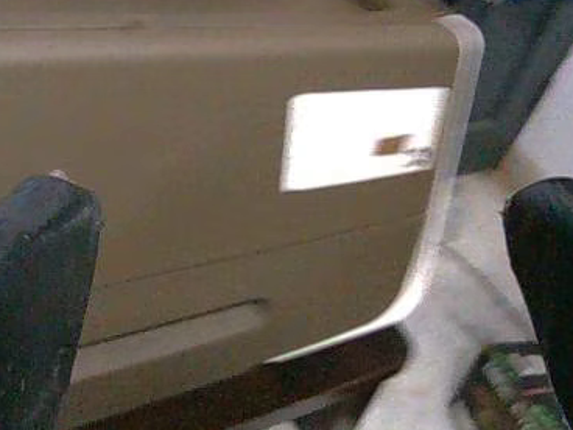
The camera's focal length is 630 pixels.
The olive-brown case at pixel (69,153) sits 265 mm from the camera.
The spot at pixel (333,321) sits 415 mm from the camera.
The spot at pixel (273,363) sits 442 mm from the camera.
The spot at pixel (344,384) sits 478 mm from the camera.
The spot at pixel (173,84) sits 282 mm from the camera.
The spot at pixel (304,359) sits 464 mm from the camera.
